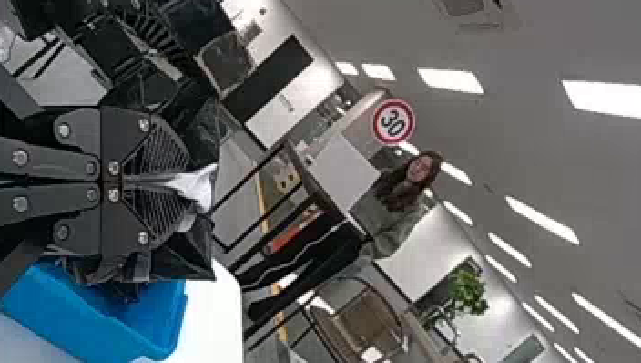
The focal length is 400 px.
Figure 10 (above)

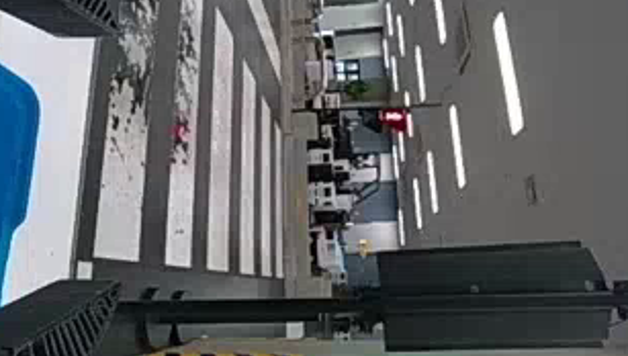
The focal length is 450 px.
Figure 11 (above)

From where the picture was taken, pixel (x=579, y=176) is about 3.31 m away.
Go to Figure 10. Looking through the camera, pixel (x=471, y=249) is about 8.24 m away.
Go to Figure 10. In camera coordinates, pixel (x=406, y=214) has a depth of 2.62 m.
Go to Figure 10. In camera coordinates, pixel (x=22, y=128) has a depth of 0.13 m.
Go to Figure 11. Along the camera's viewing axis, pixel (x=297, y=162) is 7.44 m out.
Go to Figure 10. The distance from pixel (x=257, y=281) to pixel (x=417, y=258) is 5.89 m.
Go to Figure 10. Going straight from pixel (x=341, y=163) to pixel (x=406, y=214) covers 0.80 m.
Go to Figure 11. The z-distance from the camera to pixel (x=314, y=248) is 9.13 m.
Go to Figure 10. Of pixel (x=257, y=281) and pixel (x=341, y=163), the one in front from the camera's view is pixel (x=341, y=163).
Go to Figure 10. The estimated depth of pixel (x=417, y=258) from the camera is 7.85 m.
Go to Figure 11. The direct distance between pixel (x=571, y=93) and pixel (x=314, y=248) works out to 6.43 m.
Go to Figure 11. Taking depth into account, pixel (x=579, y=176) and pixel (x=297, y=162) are 4.68 m apart.
